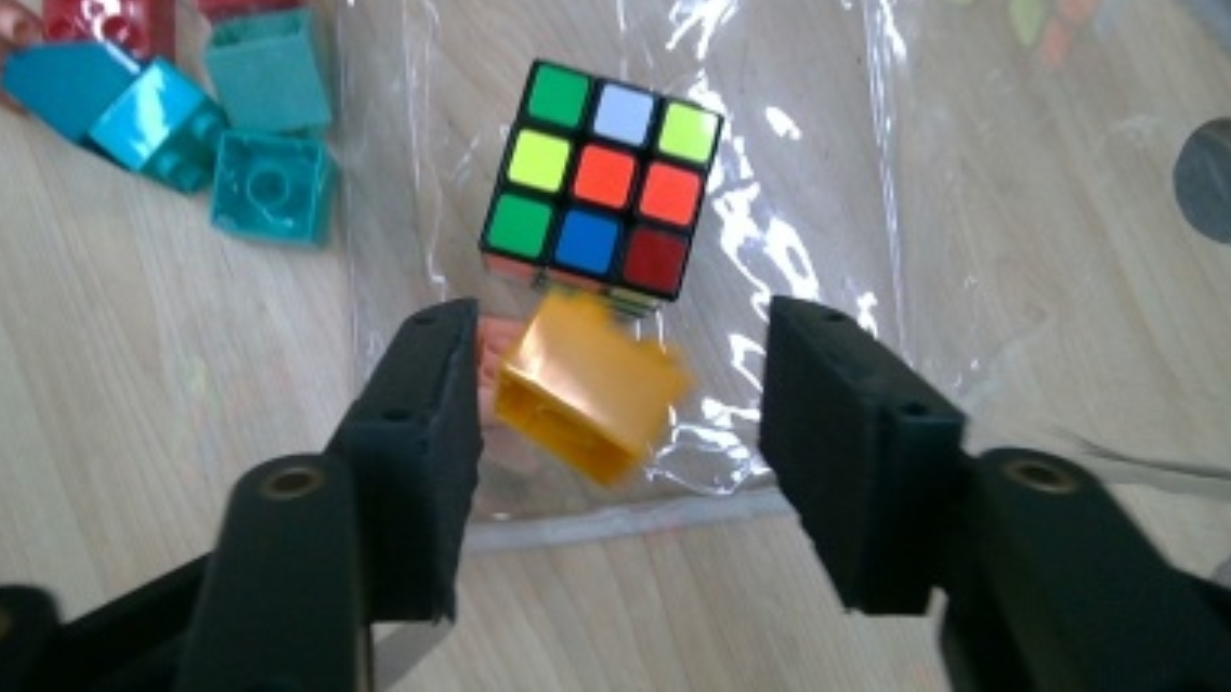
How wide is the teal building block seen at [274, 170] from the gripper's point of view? Approx. 1.4 in
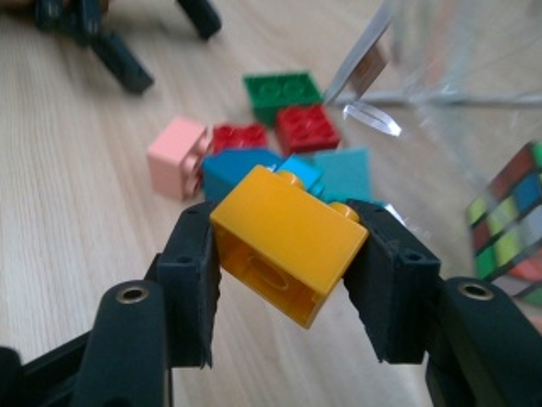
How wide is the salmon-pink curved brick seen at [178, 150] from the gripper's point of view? Approx. 1.1 in
